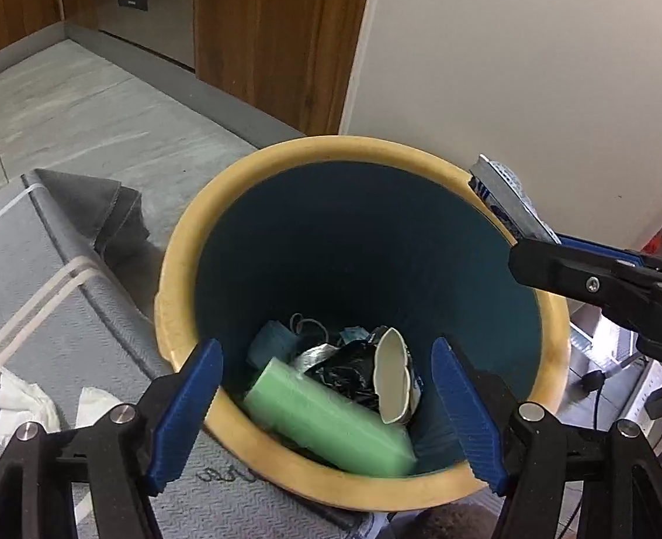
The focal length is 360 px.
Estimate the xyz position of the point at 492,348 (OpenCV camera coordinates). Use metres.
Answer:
(0.132, 0.066, 0.270)

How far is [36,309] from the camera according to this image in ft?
0.592

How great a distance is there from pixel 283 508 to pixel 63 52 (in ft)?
5.061

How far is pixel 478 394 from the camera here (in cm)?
8.3

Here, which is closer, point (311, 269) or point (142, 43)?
point (311, 269)

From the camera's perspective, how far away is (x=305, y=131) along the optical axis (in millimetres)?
537

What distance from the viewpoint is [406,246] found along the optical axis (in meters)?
0.328

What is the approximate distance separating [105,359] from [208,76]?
60.6 centimetres

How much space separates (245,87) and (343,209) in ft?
1.290

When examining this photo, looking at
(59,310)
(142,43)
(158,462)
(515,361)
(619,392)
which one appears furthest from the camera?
(142,43)

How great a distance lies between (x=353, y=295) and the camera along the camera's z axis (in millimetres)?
395

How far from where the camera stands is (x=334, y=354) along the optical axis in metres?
0.344

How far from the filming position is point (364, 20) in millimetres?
257

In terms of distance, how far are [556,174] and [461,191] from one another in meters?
0.082

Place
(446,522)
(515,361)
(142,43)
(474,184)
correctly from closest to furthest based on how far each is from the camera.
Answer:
(474,184), (515,361), (446,522), (142,43)

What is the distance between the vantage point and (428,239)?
0.312 m

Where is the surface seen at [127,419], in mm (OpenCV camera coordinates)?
(-46, 35, 68)

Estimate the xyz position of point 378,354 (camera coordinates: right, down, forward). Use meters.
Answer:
(0.045, 0.080, 0.331)

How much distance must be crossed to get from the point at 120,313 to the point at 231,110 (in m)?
0.552

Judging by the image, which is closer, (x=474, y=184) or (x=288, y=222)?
(x=474, y=184)

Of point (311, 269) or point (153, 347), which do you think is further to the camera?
point (311, 269)

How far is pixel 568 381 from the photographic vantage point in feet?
1.528

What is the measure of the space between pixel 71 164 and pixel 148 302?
1.314ft
